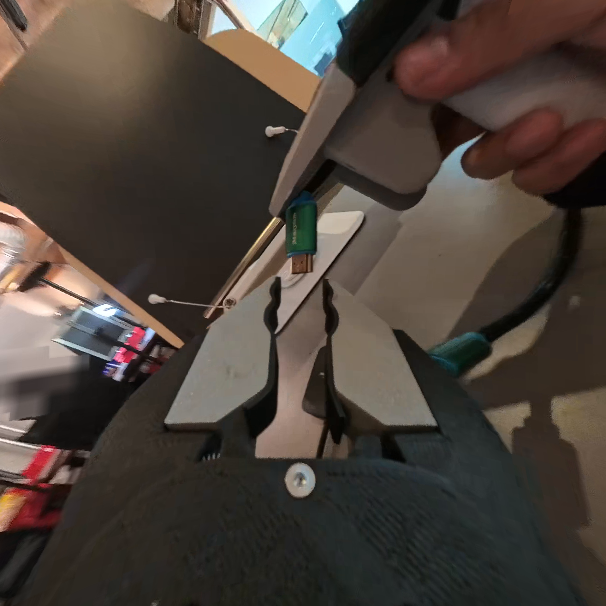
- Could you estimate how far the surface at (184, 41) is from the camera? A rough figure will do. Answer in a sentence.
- The camera depth at the surface at (184, 41) is 31 cm.
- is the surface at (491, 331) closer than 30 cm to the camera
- yes
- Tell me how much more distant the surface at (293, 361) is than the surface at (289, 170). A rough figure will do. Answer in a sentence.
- With the surface at (289, 170) set to zero depth, the surface at (293, 361) sits at 17 cm.
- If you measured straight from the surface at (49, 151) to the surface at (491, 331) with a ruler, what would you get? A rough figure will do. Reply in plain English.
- Straight-line distance, the surface at (49, 151) to the surface at (491, 331): 49 cm.
